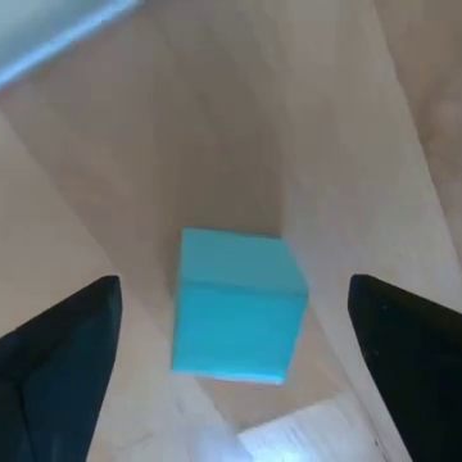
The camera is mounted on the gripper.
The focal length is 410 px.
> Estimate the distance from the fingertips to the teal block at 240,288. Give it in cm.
About 1.5 centimetres from the teal block at 240,288.
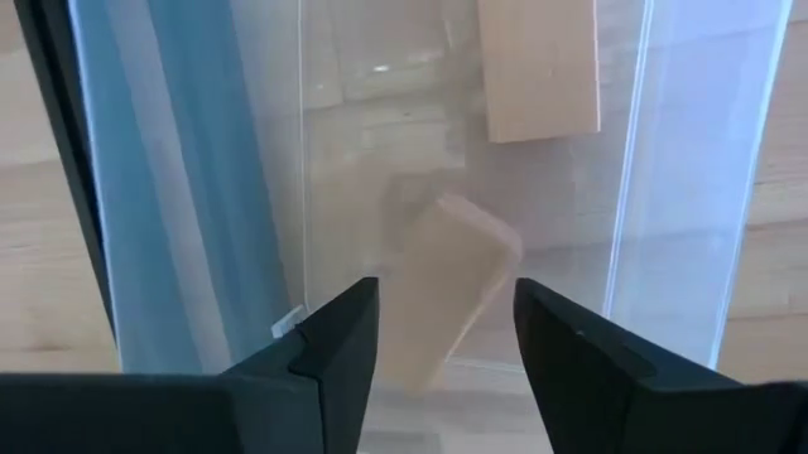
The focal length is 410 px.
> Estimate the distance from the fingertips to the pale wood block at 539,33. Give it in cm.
About 8.4 centimetres from the pale wood block at 539,33.
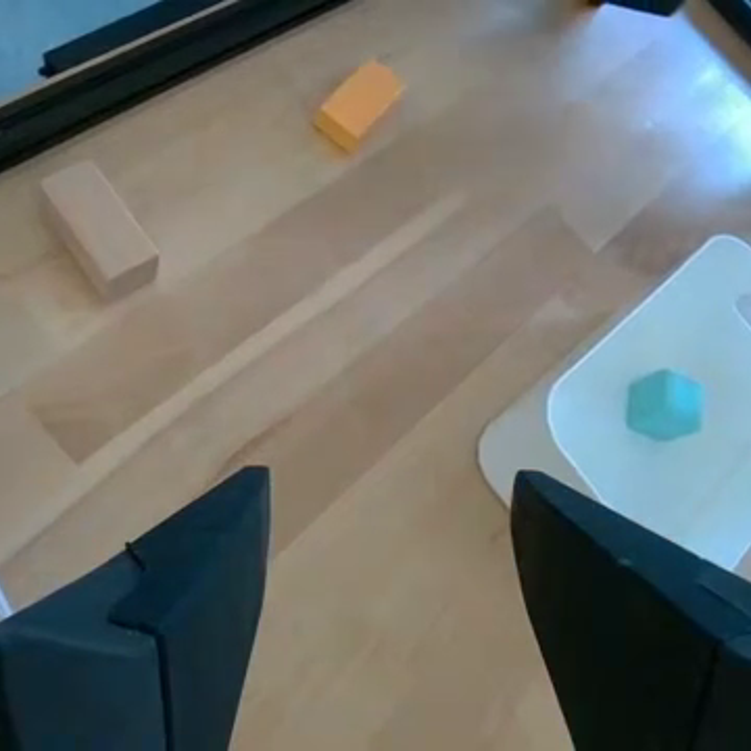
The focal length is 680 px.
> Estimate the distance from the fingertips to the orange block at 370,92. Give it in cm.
About 39.3 centimetres from the orange block at 370,92.
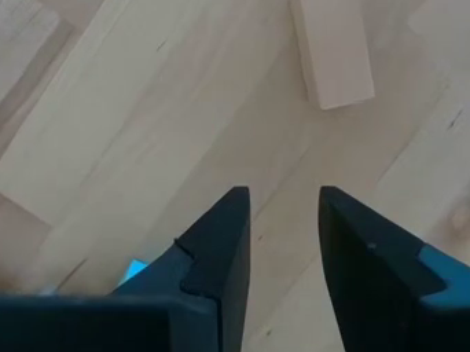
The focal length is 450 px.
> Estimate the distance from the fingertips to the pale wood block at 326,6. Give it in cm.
About 14.8 centimetres from the pale wood block at 326,6.
